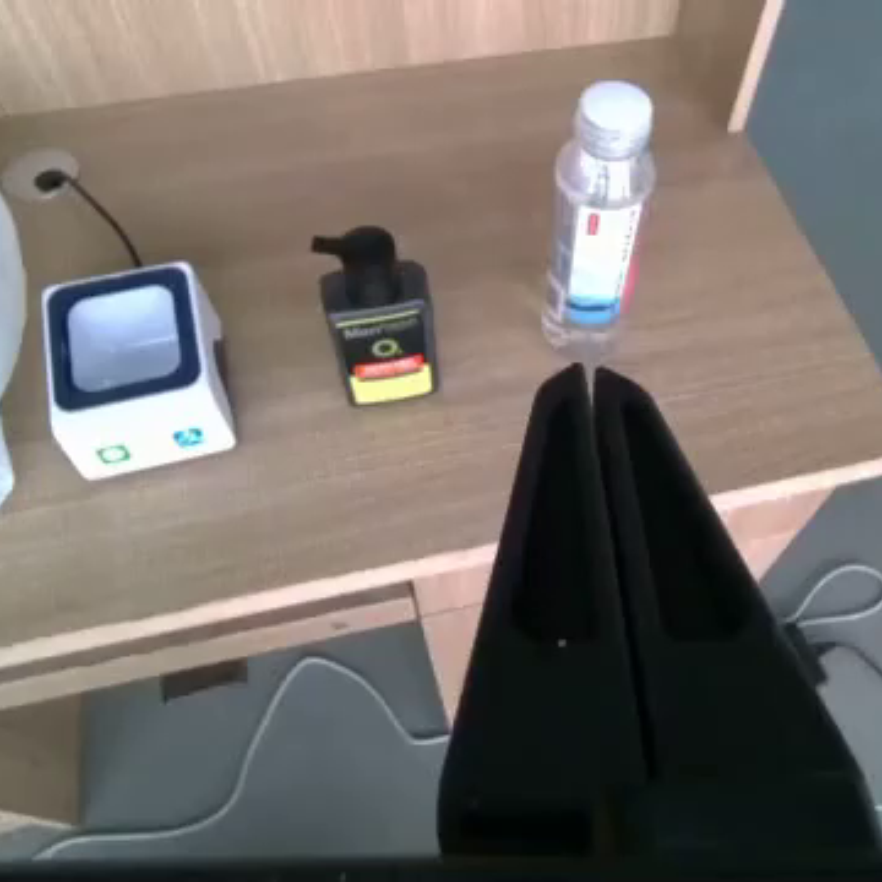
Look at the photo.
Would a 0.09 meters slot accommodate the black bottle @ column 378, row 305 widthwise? yes
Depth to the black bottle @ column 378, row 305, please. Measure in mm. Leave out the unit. 469
